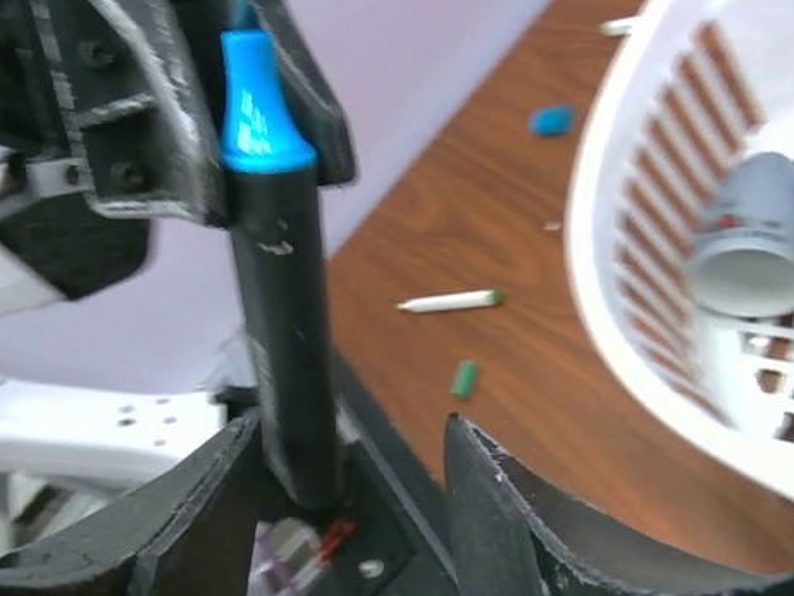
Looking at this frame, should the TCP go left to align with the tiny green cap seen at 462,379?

No.

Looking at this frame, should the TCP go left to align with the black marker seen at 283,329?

Yes.

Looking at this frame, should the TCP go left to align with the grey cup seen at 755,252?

No.

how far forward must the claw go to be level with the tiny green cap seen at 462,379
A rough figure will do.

10 in more.

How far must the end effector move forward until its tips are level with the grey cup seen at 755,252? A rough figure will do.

8 in forward.

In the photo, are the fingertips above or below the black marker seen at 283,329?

In the photo, the fingertips are below the black marker seen at 283,329.

